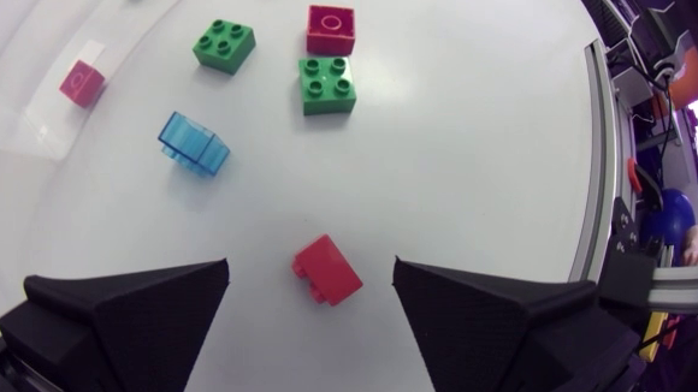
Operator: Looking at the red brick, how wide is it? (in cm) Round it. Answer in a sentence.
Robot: From the image, the width of the red brick is estimated at 2 cm.
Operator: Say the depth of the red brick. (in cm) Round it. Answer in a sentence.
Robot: Looking through the camera, the red brick is about 13 cm away.
